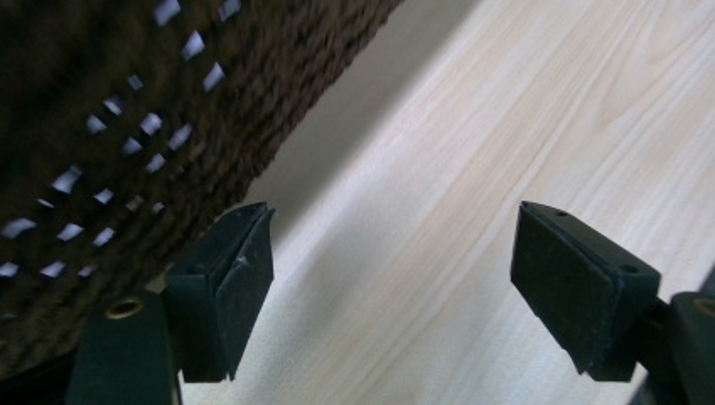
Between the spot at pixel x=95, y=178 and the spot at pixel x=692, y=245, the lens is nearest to the spot at pixel x=95, y=178.
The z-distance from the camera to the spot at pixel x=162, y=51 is 7.4 cm.
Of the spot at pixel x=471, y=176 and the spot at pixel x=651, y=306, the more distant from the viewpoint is the spot at pixel x=471, y=176.
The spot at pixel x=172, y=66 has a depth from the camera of 7.8 cm.
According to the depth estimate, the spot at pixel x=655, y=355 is 6.3 cm from the camera.
